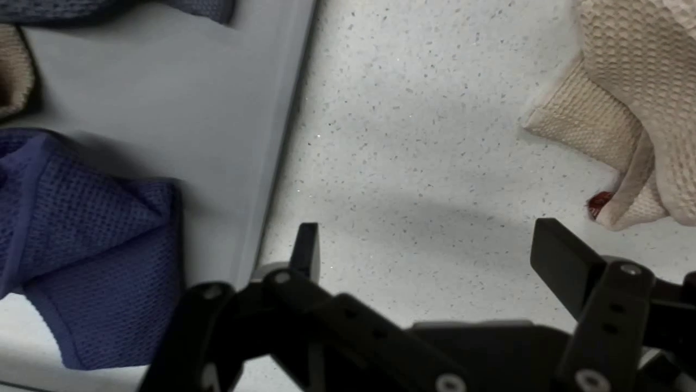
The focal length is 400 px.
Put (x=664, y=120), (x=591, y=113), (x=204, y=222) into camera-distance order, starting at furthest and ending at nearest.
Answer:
(x=204, y=222) → (x=591, y=113) → (x=664, y=120)

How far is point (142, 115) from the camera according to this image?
272mm

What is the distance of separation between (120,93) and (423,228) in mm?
234

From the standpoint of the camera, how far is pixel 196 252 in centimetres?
33.2

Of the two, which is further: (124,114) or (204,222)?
(204,222)

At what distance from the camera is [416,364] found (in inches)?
2.91

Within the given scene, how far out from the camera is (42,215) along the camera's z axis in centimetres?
24.2

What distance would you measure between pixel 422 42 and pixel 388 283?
0.645 ft

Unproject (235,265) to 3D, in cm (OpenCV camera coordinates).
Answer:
(-9.8, 6.2, 33.5)

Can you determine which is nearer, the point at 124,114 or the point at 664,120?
the point at 664,120

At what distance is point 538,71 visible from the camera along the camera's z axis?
0.245 m

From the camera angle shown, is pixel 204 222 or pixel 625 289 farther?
pixel 204 222

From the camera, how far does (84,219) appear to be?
0.811 feet

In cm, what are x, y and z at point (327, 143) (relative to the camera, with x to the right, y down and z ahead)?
(-1.7, -3.4, 27.7)

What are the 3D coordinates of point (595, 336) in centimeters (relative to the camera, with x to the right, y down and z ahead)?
(4.9, 2.9, 8.0)

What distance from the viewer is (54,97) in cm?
26.8

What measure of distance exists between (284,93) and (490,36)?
5.10 inches

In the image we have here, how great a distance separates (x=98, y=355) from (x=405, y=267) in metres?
0.258

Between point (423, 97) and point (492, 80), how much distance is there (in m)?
0.043

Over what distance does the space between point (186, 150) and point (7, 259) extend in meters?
0.129

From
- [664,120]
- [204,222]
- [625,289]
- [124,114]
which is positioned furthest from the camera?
[204,222]

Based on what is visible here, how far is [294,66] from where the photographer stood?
0.242 metres

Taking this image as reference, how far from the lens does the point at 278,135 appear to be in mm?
262
